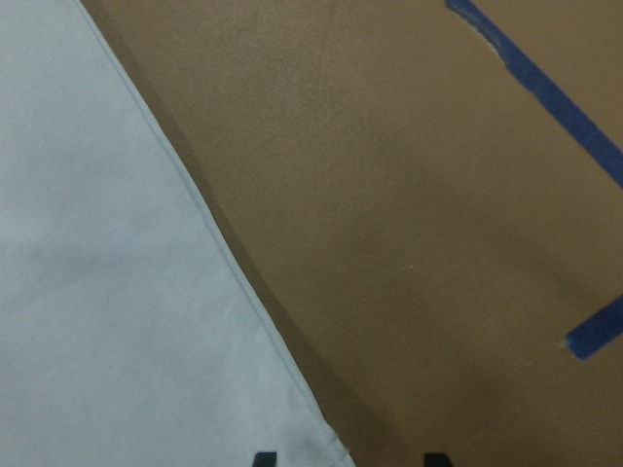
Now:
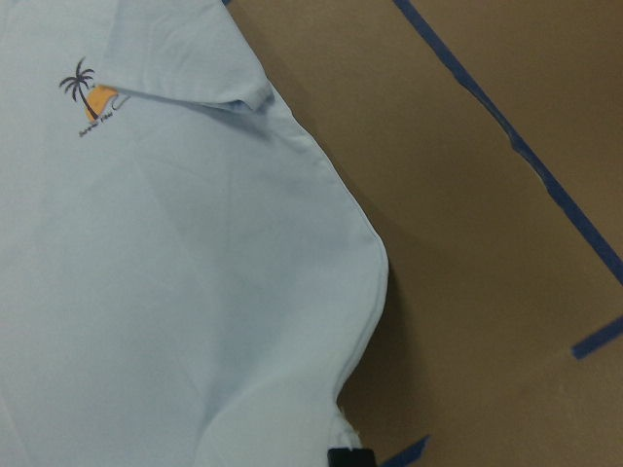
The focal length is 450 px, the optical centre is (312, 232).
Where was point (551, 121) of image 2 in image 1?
out of view
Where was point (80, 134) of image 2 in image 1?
out of view
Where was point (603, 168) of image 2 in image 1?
out of view
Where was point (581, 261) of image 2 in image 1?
[535, 141]
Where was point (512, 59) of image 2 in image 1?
out of view
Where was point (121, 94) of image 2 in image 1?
out of view
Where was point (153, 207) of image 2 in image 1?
out of view
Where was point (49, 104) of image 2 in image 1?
out of view
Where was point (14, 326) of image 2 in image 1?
out of view
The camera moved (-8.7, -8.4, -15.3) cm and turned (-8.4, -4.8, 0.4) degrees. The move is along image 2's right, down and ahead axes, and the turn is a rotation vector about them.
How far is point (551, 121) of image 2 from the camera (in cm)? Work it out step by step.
Same point in image 1: out of view, so can't triangulate
Depth by eye: about 33.4 cm
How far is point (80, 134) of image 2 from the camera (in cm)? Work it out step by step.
Same point in image 1: out of view, so can't triangulate
Depth by eye: about 43.0 cm
